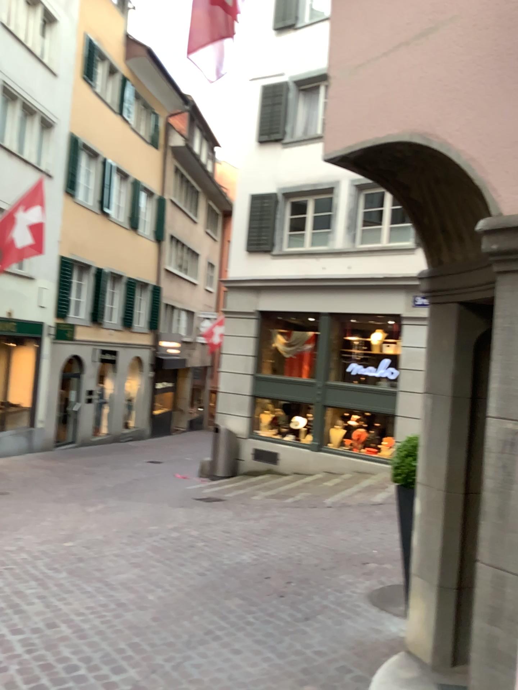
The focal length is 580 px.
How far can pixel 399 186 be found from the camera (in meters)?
3.09

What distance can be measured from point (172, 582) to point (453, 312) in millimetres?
3020

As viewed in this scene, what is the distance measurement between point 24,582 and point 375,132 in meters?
3.94

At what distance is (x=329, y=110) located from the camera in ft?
9.05

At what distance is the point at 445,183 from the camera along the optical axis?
282cm

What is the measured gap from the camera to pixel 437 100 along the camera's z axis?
7.60ft

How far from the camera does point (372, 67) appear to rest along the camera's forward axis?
2.59 m

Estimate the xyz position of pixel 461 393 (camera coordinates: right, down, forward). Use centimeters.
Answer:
(110, 28, 316)

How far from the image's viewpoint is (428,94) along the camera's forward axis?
235 centimetres

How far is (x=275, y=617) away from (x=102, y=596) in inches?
49.6

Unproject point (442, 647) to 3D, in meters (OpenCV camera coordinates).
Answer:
(0.98, 1.63, 3.10)

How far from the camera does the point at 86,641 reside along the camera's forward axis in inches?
138

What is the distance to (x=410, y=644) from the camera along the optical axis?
324 cm

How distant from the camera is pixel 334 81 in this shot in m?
2.77

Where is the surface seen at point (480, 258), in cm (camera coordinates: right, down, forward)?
(108, -41, 283)

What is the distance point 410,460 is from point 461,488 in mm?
678

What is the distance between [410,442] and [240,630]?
1679 mm

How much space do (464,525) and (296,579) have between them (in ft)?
6.64
